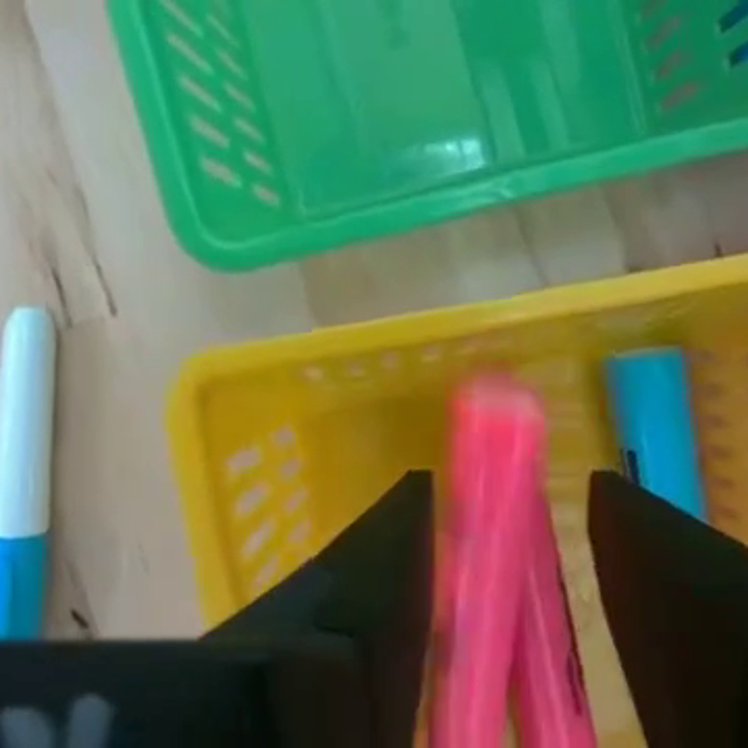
nearest to tool tip (the pink marker at pixel [495, 543] vs the blue marker at pixel [653, 424])	the pink marker
